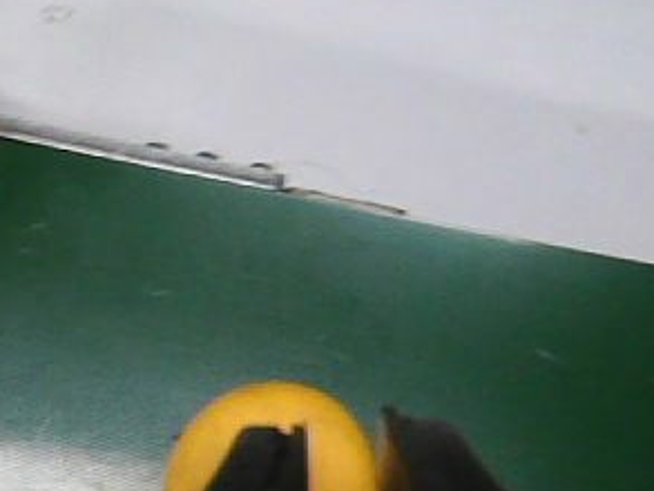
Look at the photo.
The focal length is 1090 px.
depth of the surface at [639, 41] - 386 mm
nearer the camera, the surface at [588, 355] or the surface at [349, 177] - the surface at [588, 355]
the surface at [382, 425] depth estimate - 126 mm
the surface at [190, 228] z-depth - 275 mm
